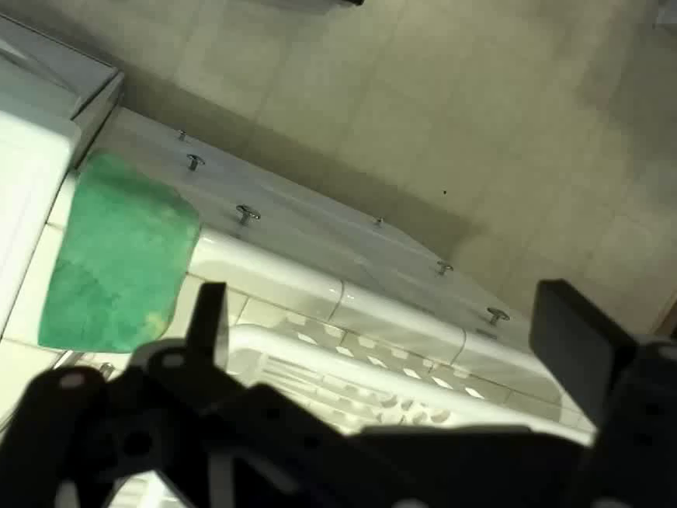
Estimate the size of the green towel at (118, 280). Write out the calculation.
Real size ≈ 16.2 cm
Opposite edges: (99, 351), (146, 177)
Size in pixels = √((146 - 99)² + (351 - 177)²) = 180 px
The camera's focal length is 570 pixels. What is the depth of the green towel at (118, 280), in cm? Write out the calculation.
Depth = focal length · real size / size in pixels = 570 · 16.2 / 180 = 51.3 cm
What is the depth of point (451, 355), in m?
0.611
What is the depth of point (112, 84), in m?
0.945
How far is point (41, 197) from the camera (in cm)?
47.2
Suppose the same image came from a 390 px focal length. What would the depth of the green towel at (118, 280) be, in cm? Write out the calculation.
Depth = focal length · real size / size in pixels = 390 · 16.2 / 180 = 35.1 cm
